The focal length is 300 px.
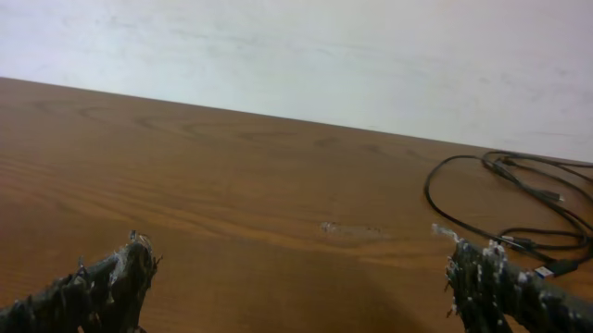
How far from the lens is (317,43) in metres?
0.55

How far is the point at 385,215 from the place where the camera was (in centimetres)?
38.8

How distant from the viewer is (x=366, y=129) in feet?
2.03

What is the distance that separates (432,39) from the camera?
0.52 m

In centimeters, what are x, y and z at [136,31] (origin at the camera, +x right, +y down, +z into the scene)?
(-30.1, -25.5, 57.1)

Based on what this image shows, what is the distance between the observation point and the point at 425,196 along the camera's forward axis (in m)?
0.44

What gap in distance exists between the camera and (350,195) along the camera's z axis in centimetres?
41.8

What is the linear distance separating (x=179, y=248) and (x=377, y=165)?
0.33 meters

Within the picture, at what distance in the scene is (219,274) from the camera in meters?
0.29

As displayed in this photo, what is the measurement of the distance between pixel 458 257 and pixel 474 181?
46.7 cm

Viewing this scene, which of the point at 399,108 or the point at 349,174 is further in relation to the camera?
the point at 399,108

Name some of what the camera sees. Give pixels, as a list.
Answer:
- cables (519, 208)

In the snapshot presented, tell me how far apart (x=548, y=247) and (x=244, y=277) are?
0.37 meters

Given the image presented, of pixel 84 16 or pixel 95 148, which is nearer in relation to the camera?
pixel 95 148

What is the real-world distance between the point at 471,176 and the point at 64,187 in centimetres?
59.8

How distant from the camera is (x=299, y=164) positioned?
47.5cm

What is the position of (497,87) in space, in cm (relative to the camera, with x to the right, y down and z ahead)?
(37.5, -14.3, 54.9)

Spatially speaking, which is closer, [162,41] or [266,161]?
[266,161]
